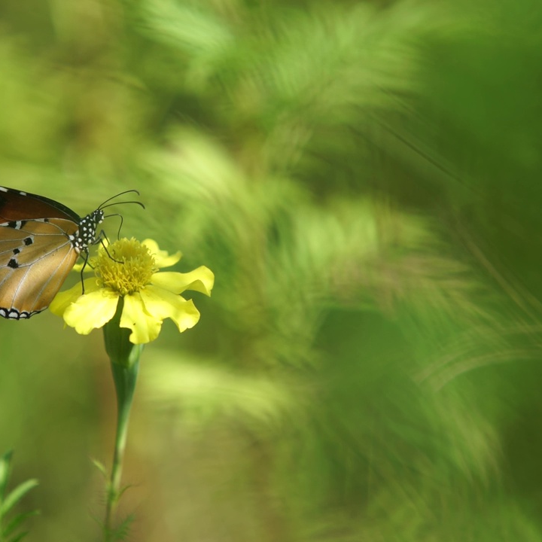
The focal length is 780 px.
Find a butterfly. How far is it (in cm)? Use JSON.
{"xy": [7, 240], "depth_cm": 19.4}
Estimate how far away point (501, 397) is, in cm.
22.8
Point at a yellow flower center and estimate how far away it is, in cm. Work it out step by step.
Pixel: (125, 266)
Edge pixels: (94, 269), (155, 263)
Size in the image = sqrt((155 - 94)^2 + (269 - 263)^2) = 61 px
Actual size ≈ 1.4 cm
Depth = focal length * actual size / size in the image = 780 * 1.4 / 61 = 17.9 cm
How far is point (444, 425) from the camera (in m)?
0.223
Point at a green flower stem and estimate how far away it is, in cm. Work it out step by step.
Pixel: (124, 403)
Edge pixels: (111, 538), (122, 301)
Size in the image = sqrt((122 - 111)^2 + (538 - 301)^2) = 237 px
Actual size ≈ 4.7 cm
Depth = focal length * actual size / size in the image = 780 * 4.7 / 237 = 15.5 cm
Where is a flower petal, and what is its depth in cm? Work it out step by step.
Pixel: (186, 281)
Edge pixels: (150, 281), (213, 280)
Size in the image = sqrt((213 - 150)^2 + (281 - 280)^2) = 63 px
Actual size ≈ 1.4 cm
Depth = focal length * actual size / size in the image = 780 * 1.4 / 63 = 17.3 cm
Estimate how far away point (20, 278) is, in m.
0.185
